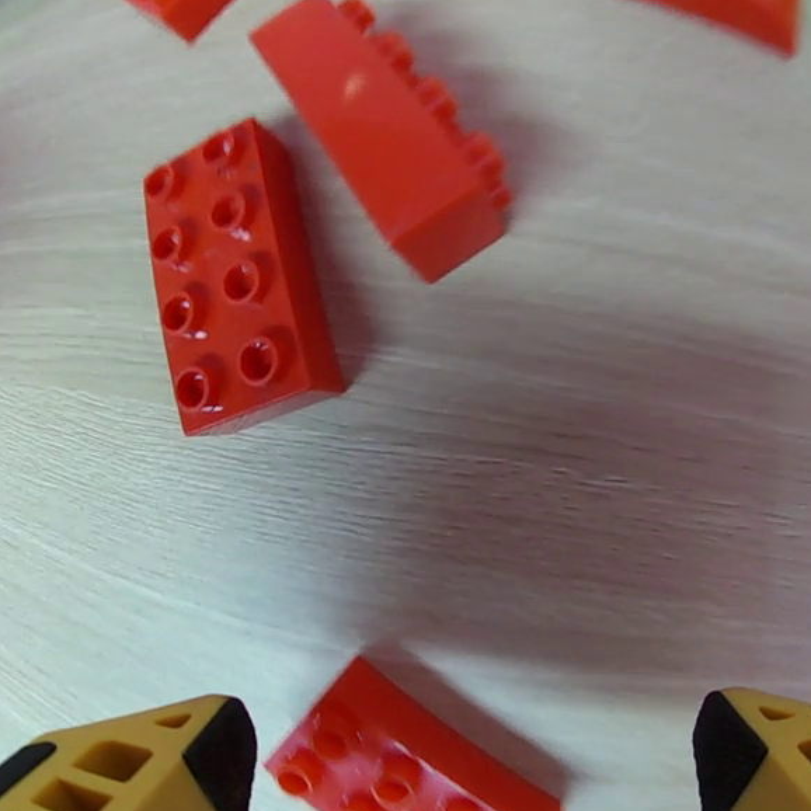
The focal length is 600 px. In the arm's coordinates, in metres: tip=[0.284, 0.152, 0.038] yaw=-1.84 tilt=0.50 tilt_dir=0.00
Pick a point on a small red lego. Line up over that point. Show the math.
Small red lego: at (399, 782)
Spot straight below the gripper: (496, 667)
Error right in the image ≈ -0.018 m
Error up in the image ≈ -0.022 m
Image right, in the arm's axes = (cos(yaw), sin(yaw)) = (cos(-1.84), sin(-1.84)) = (-0.266, -0.964)
Image up, in the arm's axes = (-sin(yaw), cos(yaw)) = (0.964, -0.266)
Move = error right × image right + error up × image up = -0.018 × (-0.266, -0.964) + (-0.022) × (0.964, -0.266) = (-0.016, 0.023) m
Target = tip + move = (0.284, 0.152) + (-0.016, 0.023) = (0.268, 0.175) m
Length of the move = √((-0.016)² + 0.023²) = 0.028 m
Already lined up (within 0.02 m)? 0.028 ≥ 0.02, so no
